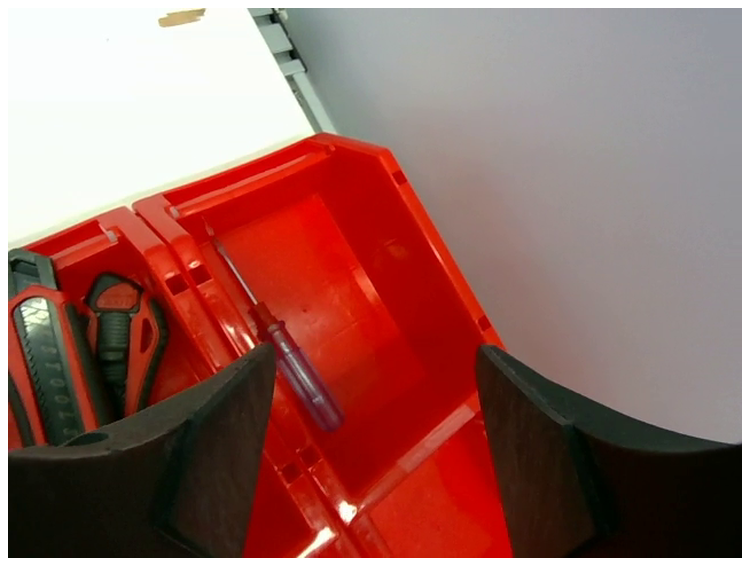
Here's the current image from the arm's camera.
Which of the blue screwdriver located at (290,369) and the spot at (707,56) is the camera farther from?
It's the blue screwdriver located at (290,369).
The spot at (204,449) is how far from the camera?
That's 9.0 centimeters.
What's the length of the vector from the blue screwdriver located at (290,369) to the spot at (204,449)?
Close to 17.0 centimeters.
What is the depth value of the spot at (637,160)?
I'd estimate 20.1 centimeters.
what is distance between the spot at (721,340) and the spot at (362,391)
Estimated: 19.1 centimeters.
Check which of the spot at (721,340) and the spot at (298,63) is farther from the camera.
It would be the spot at (298,63).
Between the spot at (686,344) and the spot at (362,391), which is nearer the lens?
The spot at (686,344) is in front.
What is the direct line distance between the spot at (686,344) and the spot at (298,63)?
Straight line: 30.9 centimeters.
